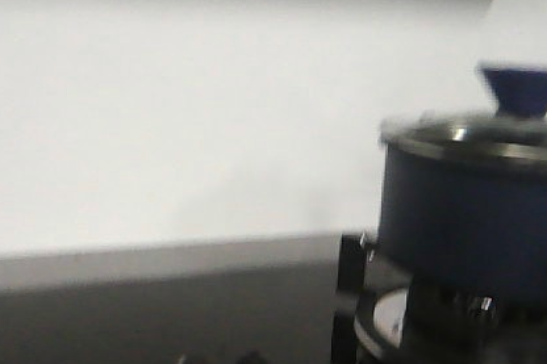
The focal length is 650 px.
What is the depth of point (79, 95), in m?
0.568
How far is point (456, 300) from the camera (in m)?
0.395
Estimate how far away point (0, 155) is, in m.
0.561
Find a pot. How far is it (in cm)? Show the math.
Location: (512, 205)
Endpoints: (510, 301), (517, 70)
Apparent span = √((517 - 510)² + (301 - 70)²) = 231 px
Actual span ≈ 13.2 cm
Distance from the camera = focal length × actual span / apparent span = 650 × 13.2 / 231 = 37.1 cm
